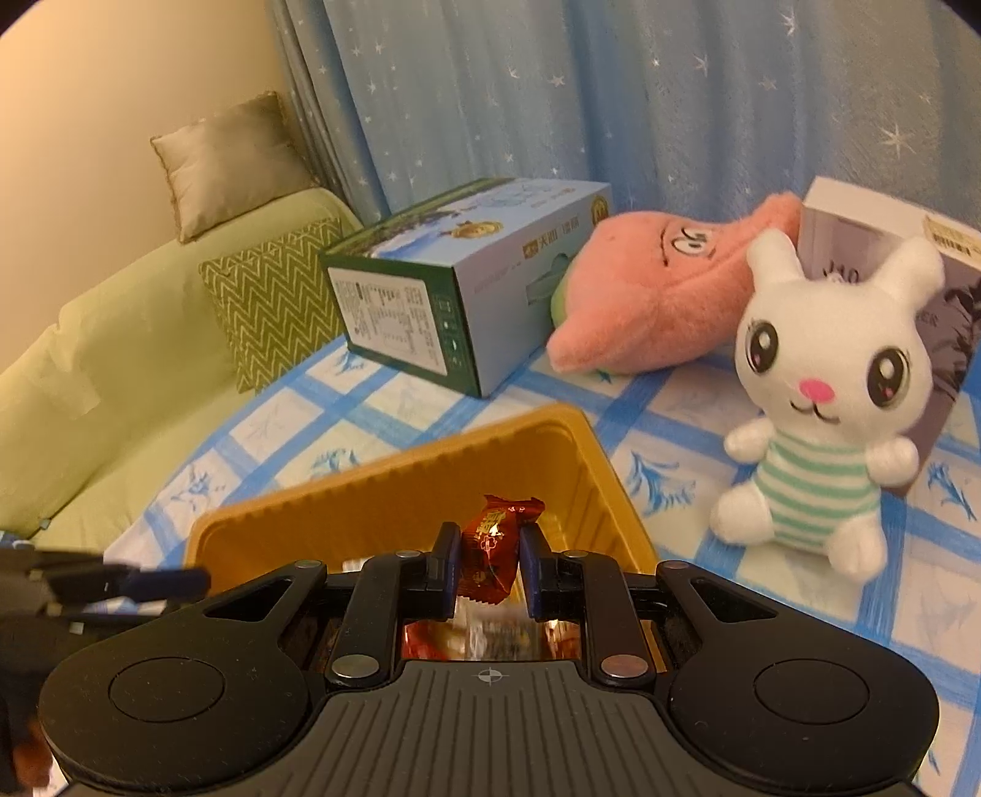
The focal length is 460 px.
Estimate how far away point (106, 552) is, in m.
0.339
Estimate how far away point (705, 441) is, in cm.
32.1
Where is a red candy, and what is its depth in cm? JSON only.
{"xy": [493, 545], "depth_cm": 13.3}
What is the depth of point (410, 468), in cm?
26.6
